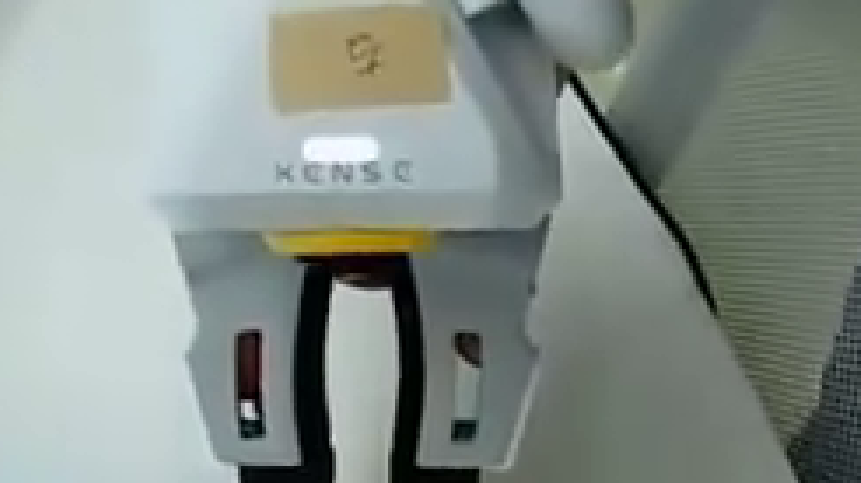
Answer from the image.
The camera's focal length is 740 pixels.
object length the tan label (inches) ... 1.0
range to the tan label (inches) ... 4.0
